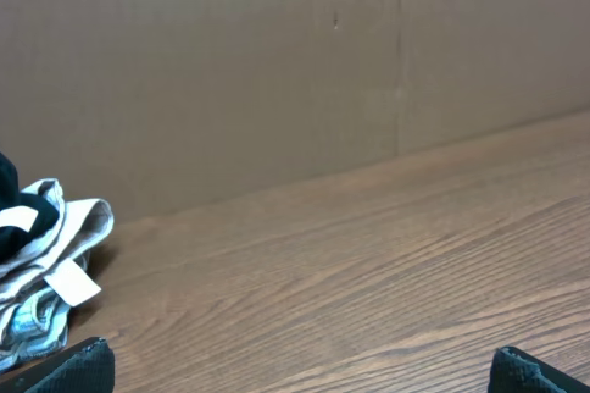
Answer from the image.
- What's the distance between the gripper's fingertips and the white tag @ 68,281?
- Around 382 millimeters to the white tag @ 68,281.
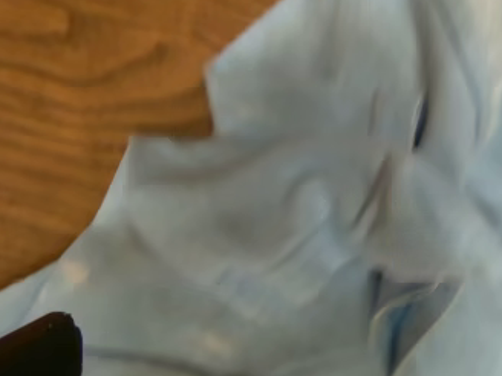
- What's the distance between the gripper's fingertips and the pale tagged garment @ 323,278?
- Around 92 millimeters to the pale tagged garment @ 323,278.
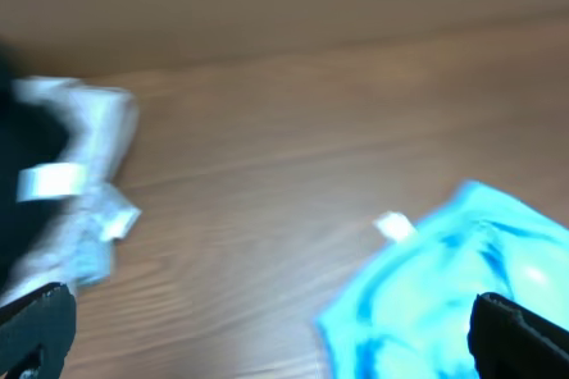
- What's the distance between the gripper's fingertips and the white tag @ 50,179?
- Around 302 millimeters to the white tag @ 50,179.
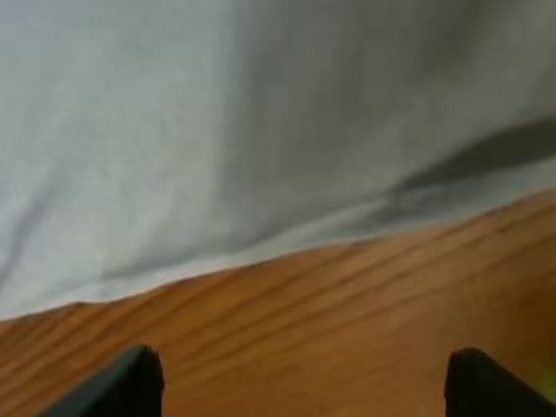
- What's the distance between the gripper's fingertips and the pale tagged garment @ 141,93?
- Around 81 millimeters to the pale tagged garment @ 141,93.
